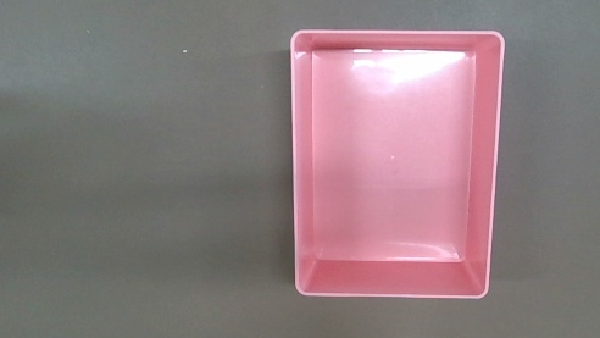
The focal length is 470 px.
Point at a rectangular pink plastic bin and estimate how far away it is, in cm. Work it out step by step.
Location: (398, 107)
Endpoints: (294, 162), (495, 165)
Size in the image = √((495 - 294)² + (165 - 162)²) = 201 px
Real size ≈ 25.2 cm
Distance from the camera = focal length · real size / size in the image = 470 · 25.2 / 201 = 58.9 cm
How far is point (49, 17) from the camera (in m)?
0.633
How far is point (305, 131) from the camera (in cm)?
61.6
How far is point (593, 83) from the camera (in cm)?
62.6
